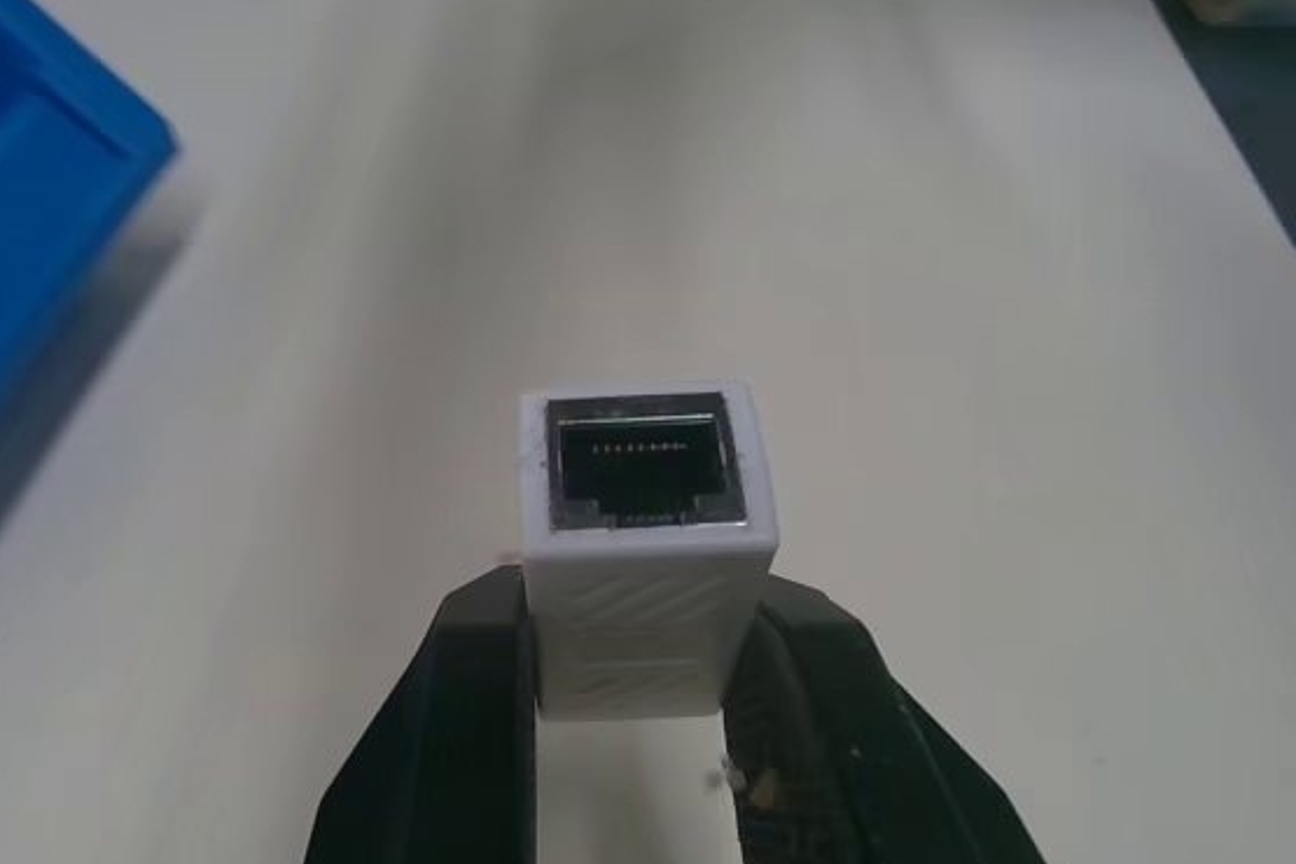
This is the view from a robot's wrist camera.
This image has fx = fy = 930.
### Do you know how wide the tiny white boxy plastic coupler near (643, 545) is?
Best guess: 0.8 in.

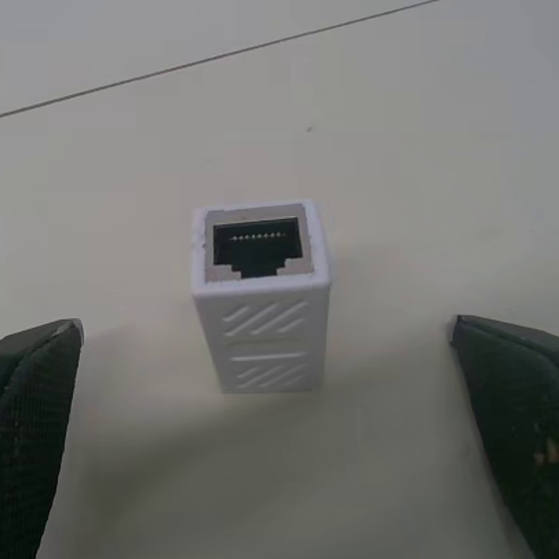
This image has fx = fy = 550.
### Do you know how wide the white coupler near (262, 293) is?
Best guess: 0.8 in.

